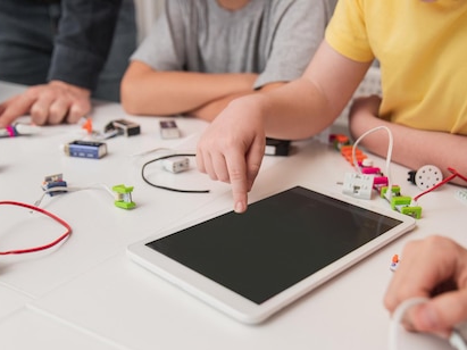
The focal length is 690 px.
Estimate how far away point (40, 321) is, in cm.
54.4
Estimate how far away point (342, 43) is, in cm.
87.1
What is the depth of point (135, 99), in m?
1.029
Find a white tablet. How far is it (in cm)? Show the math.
Pixel: (268, 250)
Opposite edges: (136, 261), (414, 221)
Apparent span = √((414 − 136)² + (261 − 221)²) = 281 px
Actual span ≈ 25.6 cm
Depth = focal length × actual span / apparent span = 690 × 25.6 / 281 = 62.9 cm
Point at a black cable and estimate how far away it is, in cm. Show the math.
Pixel: (168, 188)
Opposite edges: (143, 165), (210, 191)
Apparent span = √((210 − 143)² + (191 − 165)²) = 72 px
Actual span ≈ 8.2 cm
Depth = focal length × actual span / apparent span = 690 × 8.2 / 72 = 78.6 cm
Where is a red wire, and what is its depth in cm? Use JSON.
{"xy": [36, 210], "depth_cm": 70.2}
